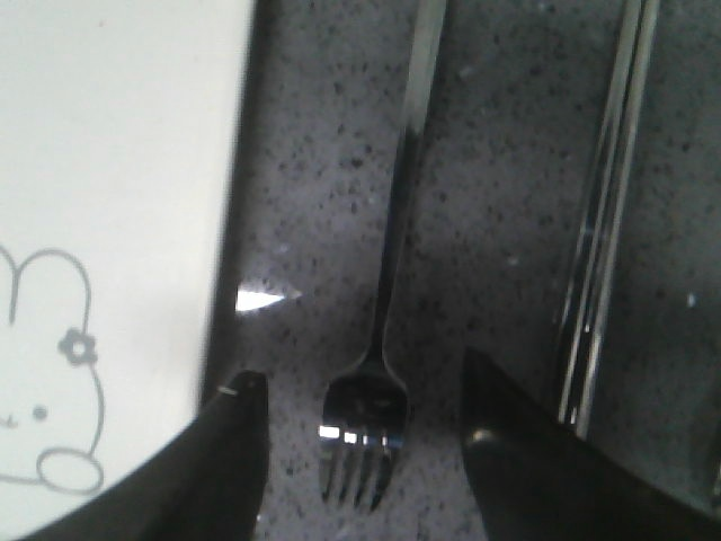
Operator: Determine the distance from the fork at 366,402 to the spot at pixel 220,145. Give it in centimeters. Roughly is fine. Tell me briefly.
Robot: Best guess: 9 cm.
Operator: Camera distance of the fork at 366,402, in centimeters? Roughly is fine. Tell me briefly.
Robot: The camera is 16 cm from the fork at 366,402.
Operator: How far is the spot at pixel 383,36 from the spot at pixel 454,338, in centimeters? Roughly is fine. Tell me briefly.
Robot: Looks like 9 cm.
